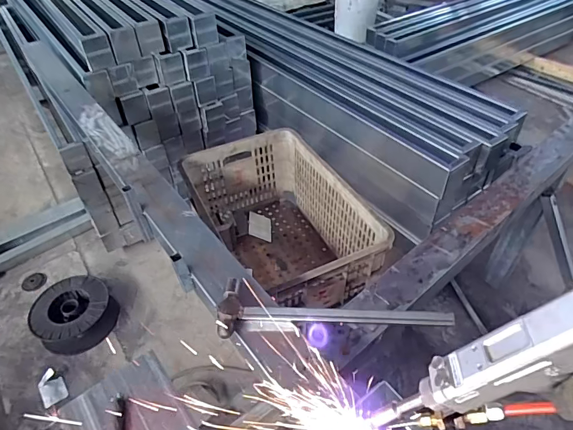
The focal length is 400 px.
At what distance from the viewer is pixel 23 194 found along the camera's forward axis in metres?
1.922

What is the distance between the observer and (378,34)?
6.680 ft

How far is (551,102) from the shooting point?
7.586ft

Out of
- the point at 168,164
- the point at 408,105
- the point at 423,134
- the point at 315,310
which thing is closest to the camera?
the point at 315,310

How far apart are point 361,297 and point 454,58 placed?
1.933 meters

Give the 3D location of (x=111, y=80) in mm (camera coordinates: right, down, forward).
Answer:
(-543, -417, 1255)

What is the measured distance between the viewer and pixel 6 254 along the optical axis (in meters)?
1.614

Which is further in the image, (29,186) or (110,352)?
(29,186)

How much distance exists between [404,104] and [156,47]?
789 millimetres

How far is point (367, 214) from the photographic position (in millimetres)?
920

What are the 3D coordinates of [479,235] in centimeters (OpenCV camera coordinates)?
(40.6, 4.3, 84.8)

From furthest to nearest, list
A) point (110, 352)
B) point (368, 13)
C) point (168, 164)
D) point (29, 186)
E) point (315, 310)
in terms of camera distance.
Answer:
point (368, 13), point (29, 186), point (168, 164), point (110, 352), point (315, 310)

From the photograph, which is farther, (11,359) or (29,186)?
(29,186)

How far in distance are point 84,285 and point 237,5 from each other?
1.384m

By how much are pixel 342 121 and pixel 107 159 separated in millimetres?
695

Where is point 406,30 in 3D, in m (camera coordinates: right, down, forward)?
(0.605, -0.931, 2.039)

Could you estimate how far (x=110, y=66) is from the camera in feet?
4.045

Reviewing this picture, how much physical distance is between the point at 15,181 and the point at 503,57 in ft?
9.218

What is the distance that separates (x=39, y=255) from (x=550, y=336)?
5.901 feet

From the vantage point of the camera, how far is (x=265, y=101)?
5.283ft

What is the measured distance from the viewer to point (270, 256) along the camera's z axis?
117.2 cm

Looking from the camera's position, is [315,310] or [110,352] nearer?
[315,310]

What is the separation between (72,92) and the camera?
1137 millimetres
